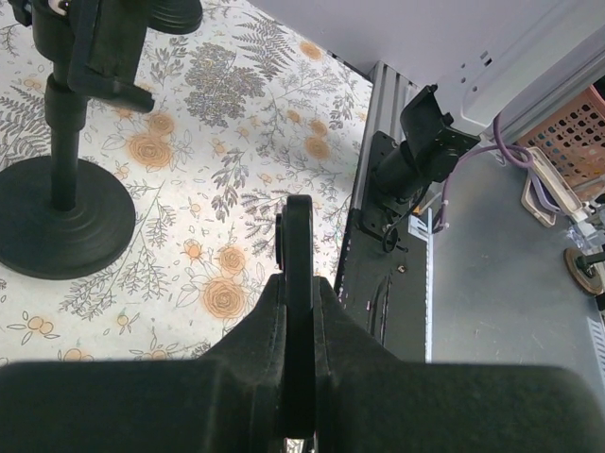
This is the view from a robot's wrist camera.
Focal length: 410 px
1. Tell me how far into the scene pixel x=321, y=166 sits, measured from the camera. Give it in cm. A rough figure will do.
54
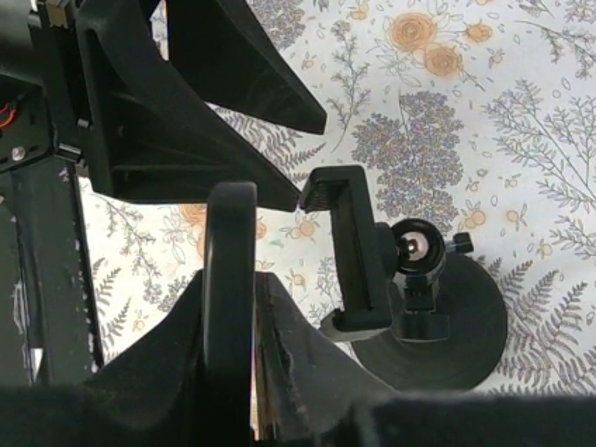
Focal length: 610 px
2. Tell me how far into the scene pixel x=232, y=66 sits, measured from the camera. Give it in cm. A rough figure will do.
26
